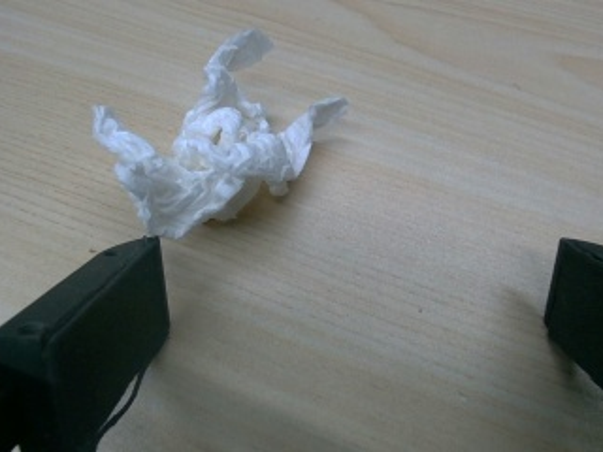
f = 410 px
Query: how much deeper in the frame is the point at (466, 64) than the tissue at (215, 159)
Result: 2.1 inches.
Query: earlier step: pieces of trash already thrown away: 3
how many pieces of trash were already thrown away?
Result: 3 pieces
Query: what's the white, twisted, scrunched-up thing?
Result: a crumpled tissue
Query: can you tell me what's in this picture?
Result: a crumpled white tissue lies on a light wood-grain surface, with dark gripper fingers at the left and right edges.
